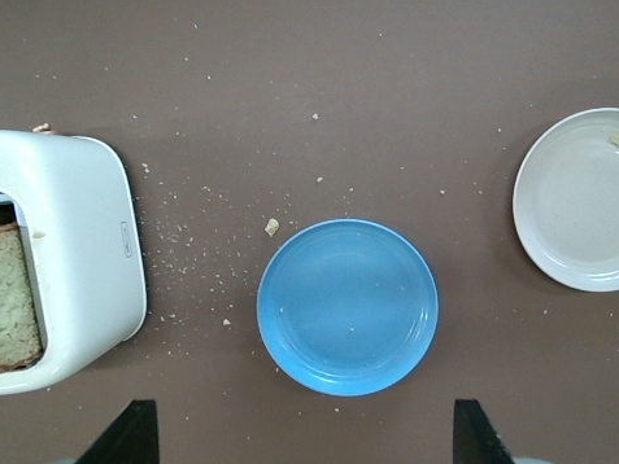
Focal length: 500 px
- In the camera on the hand, the white toaster is how much up or down from the gripper center line? Spell it out.
- twenty-one millimetres up
- The gripper must shift which way to line up with the blue plate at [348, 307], left or right?
- right
- Is the white toaster on the gripper's right or left side?
- left
